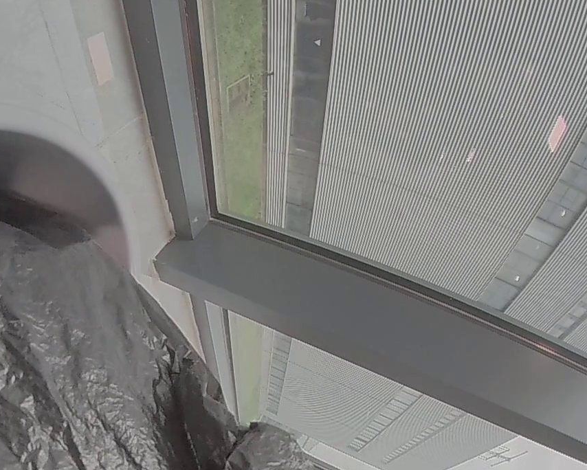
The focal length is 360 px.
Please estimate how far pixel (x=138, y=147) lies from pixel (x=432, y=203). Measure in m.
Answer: 0.449 meters
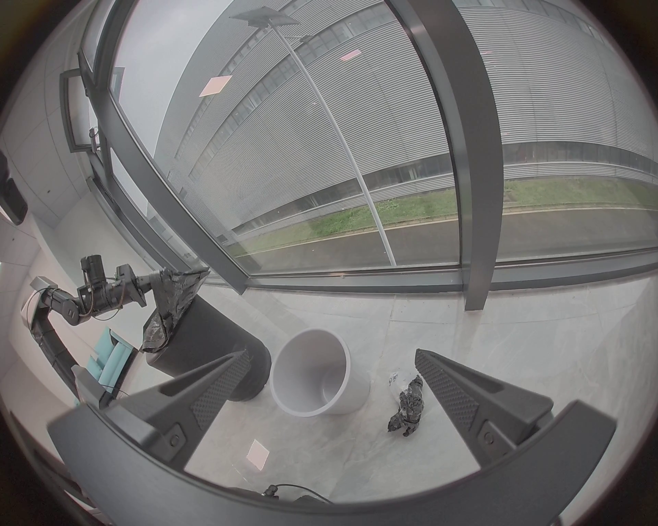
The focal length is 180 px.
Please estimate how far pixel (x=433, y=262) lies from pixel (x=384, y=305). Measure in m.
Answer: 0.252 meters
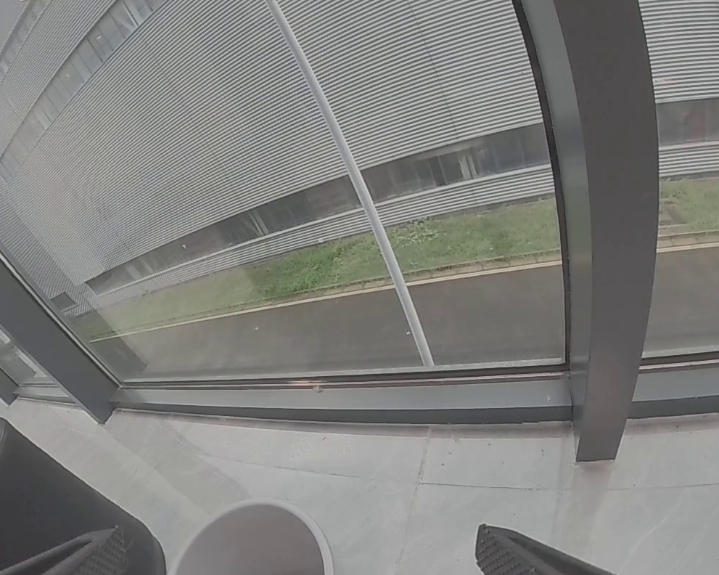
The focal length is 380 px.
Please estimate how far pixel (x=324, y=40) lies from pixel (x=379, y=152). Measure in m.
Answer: 0.159 meters
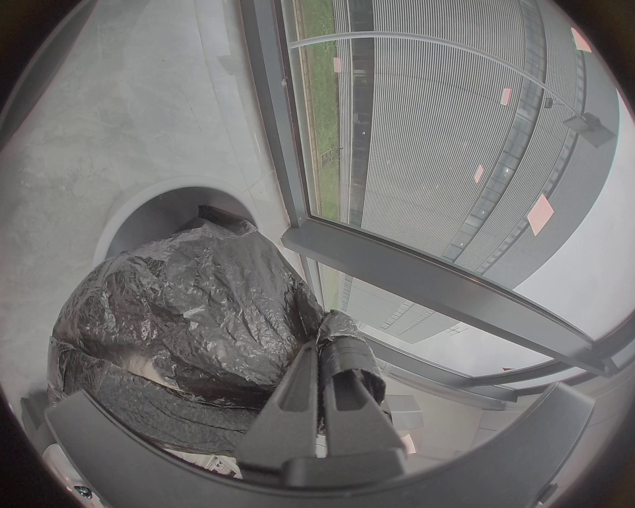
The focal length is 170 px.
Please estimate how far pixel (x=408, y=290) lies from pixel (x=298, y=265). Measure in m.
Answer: 0.591 meters
